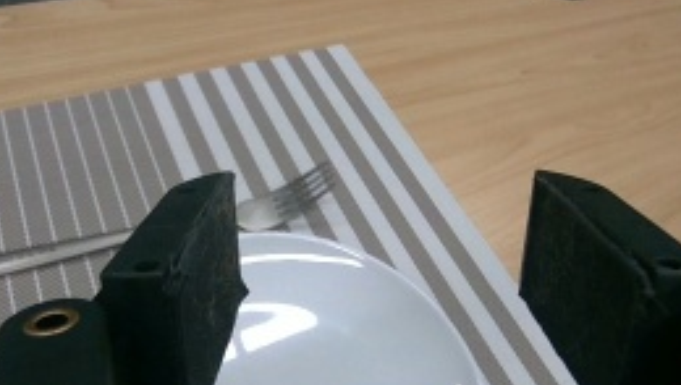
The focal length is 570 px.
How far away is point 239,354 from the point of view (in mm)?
275

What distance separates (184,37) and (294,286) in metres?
0.229

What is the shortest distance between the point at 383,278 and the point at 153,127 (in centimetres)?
18.2

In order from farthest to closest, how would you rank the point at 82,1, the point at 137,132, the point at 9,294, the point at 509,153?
the point at 82,1, the point at 509,153, the point at 137,132, the point at 9,294

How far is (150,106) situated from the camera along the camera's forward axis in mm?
381

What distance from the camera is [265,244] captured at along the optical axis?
300mm

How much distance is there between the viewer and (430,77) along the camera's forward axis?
0.434 meters

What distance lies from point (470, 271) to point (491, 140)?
114mm

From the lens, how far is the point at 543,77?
1.483 ft

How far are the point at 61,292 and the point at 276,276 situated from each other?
109 mm

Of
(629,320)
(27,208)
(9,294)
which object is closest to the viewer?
(629,320)

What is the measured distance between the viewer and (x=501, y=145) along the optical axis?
395mm

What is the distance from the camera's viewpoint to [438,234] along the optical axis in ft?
1.111

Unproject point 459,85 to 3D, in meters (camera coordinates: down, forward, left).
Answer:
(-0.080, 0.432, -0.090)

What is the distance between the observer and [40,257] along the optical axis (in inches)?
11.76

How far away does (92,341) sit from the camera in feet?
0.216

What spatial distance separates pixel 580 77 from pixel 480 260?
8.44 inches

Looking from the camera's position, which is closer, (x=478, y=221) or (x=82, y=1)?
(x=478, y=221)

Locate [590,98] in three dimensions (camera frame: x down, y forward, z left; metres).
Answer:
(-0.072, 0.441, -0.193)

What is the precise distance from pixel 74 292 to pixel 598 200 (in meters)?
0.268

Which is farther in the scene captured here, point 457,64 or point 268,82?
point 457,64

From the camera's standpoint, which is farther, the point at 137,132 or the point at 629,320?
the point at 137,132

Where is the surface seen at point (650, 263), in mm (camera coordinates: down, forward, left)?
(9, 74, -41)
